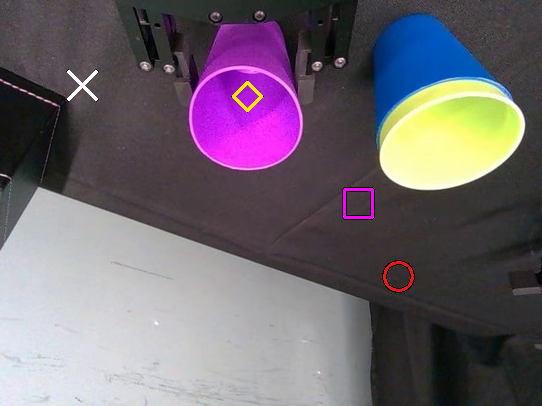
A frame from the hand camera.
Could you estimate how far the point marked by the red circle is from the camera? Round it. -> 49 centimetres.
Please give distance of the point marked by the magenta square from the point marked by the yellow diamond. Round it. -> 20 centimetres.
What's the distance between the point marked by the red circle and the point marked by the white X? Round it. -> 46 centimetres.
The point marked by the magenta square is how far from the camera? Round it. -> 36 centimetres.
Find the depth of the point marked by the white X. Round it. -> 26 centimetres.
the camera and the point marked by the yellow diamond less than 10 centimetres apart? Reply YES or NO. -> NO.
